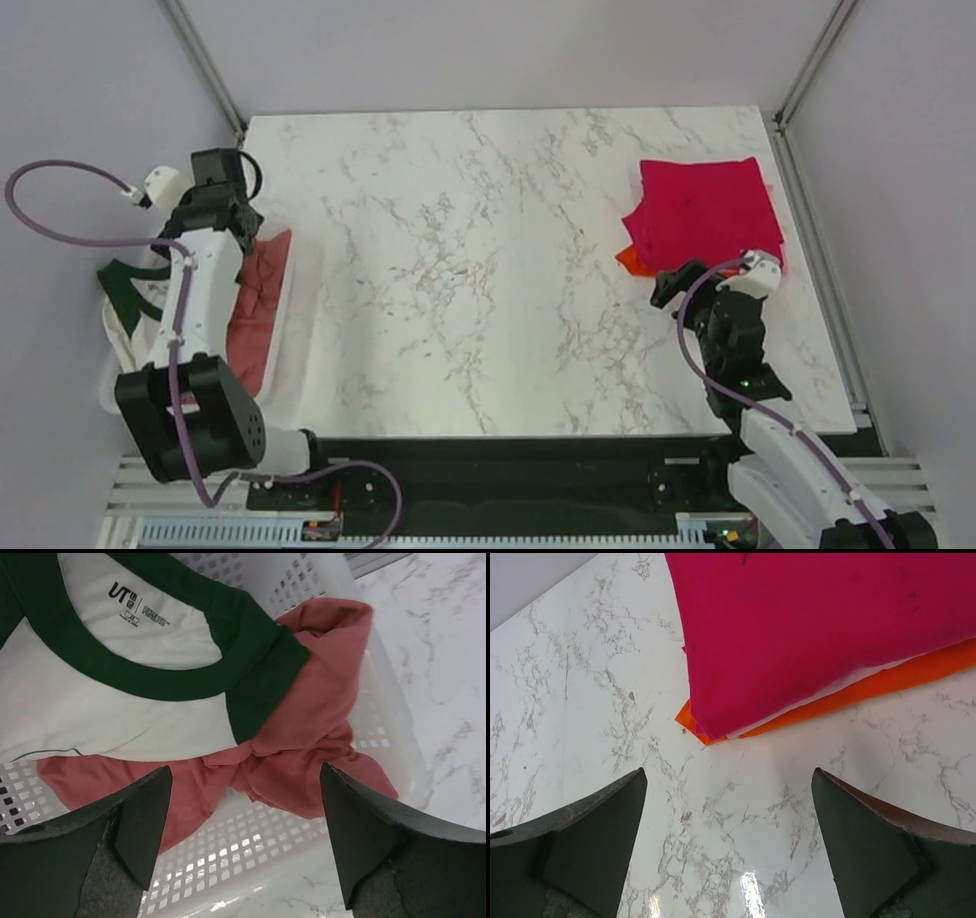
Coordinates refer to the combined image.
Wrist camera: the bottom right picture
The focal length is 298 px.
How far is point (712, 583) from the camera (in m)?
0.239
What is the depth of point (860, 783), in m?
0.212
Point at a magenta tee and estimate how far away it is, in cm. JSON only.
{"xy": [816, 629], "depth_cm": 17.8}
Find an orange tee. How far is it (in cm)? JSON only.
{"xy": [904, 678], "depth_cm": 20.8}
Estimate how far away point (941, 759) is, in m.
0.195
